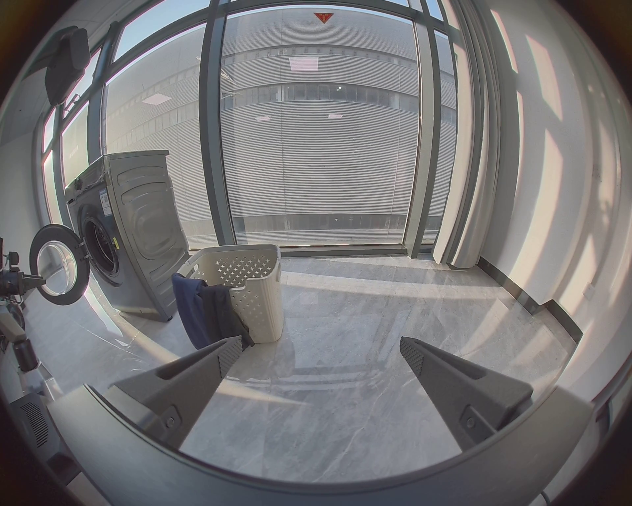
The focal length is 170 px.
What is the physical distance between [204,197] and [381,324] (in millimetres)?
1446

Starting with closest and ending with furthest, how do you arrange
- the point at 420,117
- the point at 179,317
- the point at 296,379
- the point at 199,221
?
the point at 296,379 → the point at 179,317 → the point at 420,117 → the point at 199,221

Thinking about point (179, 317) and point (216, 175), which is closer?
point (179, 317)

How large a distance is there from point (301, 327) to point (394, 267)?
804 millimetres

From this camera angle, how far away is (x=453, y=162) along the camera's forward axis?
2.961 ft

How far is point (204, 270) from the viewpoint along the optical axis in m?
0.680

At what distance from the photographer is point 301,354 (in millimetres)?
624

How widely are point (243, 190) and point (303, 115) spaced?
0.671 meters

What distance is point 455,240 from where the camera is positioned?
1.044 metres

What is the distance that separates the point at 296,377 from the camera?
0.536m

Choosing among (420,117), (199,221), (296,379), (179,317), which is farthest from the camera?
(199,221)

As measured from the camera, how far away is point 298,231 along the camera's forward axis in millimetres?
1337

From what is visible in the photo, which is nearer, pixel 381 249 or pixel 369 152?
pixel 369 152

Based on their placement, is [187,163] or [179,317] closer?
[179,317]

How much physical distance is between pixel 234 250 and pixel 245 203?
64.1cm

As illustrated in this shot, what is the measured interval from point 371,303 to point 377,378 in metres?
0.409

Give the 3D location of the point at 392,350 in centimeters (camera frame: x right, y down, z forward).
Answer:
(32.0, 40.8, 61.9)

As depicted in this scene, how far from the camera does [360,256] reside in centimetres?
133.3

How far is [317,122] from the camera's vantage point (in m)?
0.968

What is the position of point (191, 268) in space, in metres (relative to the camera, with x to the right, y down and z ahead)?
(-0.507, 0.063, 0.599)

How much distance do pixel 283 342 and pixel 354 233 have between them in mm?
993

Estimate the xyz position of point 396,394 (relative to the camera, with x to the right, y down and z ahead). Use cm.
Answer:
(28.1, 49.7, 45.7)

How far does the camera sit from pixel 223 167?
3.473ft
